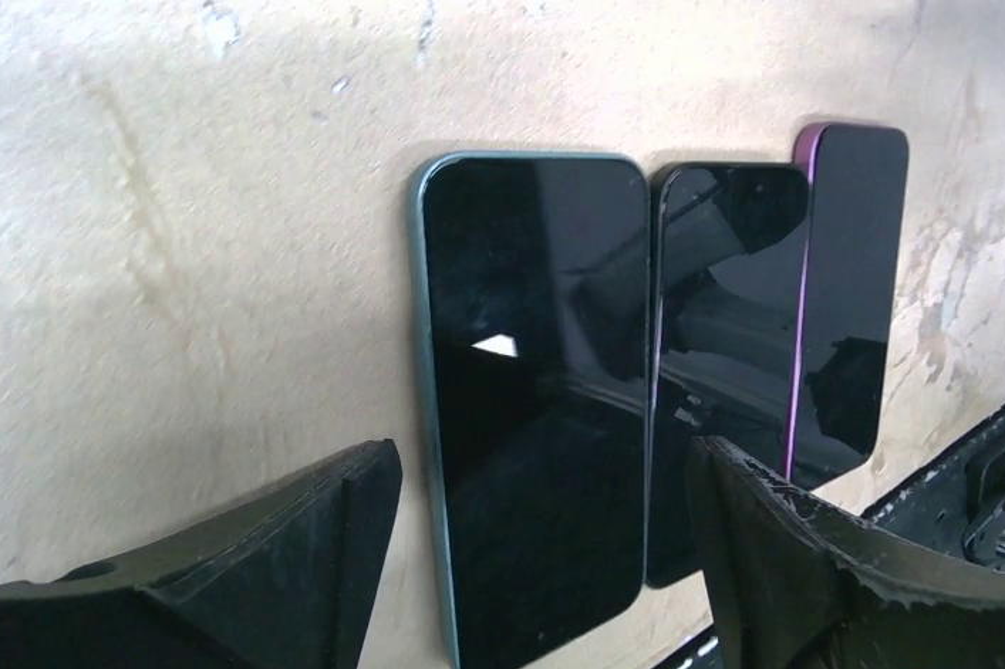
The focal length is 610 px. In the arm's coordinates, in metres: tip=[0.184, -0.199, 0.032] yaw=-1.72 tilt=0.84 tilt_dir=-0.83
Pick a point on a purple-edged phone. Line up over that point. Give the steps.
Purple-edged phone: pixel (847, 297)
Going straight down, the gripper lands at: (509, 428)
Error right in the image: about 0.154 m
Error up in the image: about 0.024 m
Image right, in the arm's axes = (cos(yaw), sin(yaw)) = (cos(-1.72), sin(-1.72)) = (-0.149, -0.989)
Image up, in the arm's axes = (-sin(yaw), cos(yaw)) = (0.989, -0.149)
Move = error right * image right + error up * image up = 0.154 * (-0.149, -0.989) + 0.024 * (0.989, -0.149) = (0.001, -0.156) m
New position = tip + move = (0.184, -0.199) + (0.001, -0.156) = (0.185, -0.355) m
Distance to move = sqrt(0.001^2 + (-0.156)^2) = 0.156 m
Lined up to begin with (within 0.02 m)? 0.156 >= 0.02, so no
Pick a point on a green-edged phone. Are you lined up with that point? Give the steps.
Green-edged phone: pixel (535, 398)
Going straight down, the gripper lands at: (509, 428)
Error right in the image: about 0.008 m
Error up in the image: about 0.007 m
Image right, in the arm's axes = (cos(yaw), sin(yaw)) = (cos(-1.72), sin(-1.72)) = (-0.149, -0.989)
Image up, in the arm's axes = (-sin(yaw), cos(yaw)) = (0.989, -0.149)
Move = error right * image right + error up * image up = 0.008 * (-0.149, -0.989) + 0.007 * (0.989, -0.149) = (0.006, -0.009) m
New position = tip + move = (0.184, -0.199) + (0.006, -0.009) = (0.190, -0.208) m
Distance to move = sqrt(0.006^2 + (-0.009)^2) = 0.011 m
Lined up (within 0.02 m)? 0.011 < 0.02, so yes
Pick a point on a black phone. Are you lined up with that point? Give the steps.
Black phone: pixel (718, 355)
Going straight down, the gripper lands at: (509, 428)
Error right in the image: about 0.080 m
Error up in the image: about 0.010 m
Image right, in the arm's axes = (cos(yaw), sin(yaw)) = (cos(-1.72), sin(-1.72)) = (-0.149, -0.989)
Image up, in the arm's axes = (-sin(yaw), cos(yaw)) = (0.989, -0.149)
Move = error right * image right + error up * image up = 0.080 * (-0.149, -0.989) + 0.010 * (0.989, -0.149) = (-0.002, -0.081) m
New position = tip + move = (0.184, -0.199) + (-0.002, -0.081) = (0.182, -0.280) m
Distance to move = sqrt((-0.002)^2 + (-0.081)^2) = 0.081 m
Lined up (within 0.02 m)? 0.081 >= 0.02, so no
